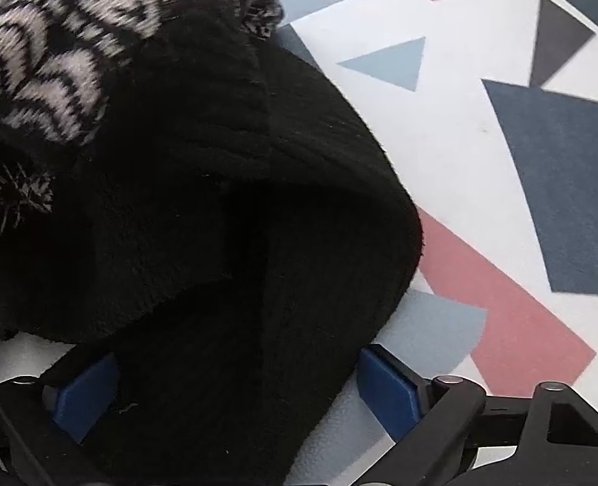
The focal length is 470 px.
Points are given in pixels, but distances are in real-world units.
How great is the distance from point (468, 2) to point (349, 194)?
27.7 centimetres

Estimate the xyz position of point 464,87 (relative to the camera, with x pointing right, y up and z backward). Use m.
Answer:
(0.099, 0.089, -0.259)

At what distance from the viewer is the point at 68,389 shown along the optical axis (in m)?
0.087

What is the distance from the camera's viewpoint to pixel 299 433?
0.133 m

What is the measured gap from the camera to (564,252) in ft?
0.642

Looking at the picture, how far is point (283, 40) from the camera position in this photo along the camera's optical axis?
0.282 metres

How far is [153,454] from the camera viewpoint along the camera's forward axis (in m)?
0.123

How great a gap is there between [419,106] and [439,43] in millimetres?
72

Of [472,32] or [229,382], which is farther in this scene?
[472,32]

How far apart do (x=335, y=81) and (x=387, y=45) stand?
55 mm

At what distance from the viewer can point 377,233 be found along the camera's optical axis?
5.69 inches

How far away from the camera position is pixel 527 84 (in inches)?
10.43

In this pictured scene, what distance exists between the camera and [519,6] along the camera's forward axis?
0.325 m

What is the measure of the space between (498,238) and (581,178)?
74 mm

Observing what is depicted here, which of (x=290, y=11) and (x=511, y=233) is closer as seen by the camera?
(x=511, y=233)

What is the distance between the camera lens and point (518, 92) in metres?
0.259

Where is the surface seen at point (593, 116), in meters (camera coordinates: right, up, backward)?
(0.187, 0.077, -0.251)

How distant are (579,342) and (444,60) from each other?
0.609 ft

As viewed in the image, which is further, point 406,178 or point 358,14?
point 358,14

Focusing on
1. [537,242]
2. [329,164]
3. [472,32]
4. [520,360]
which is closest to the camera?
[329,164]

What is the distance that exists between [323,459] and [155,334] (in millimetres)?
64

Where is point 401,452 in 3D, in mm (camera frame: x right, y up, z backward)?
(17, -32, -69)

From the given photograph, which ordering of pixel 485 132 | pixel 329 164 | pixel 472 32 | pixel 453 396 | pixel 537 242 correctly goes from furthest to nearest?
pixel 472 32 → pixel 485 132 → pixel 537 242 → pixel 329 164 → pixel 453 396
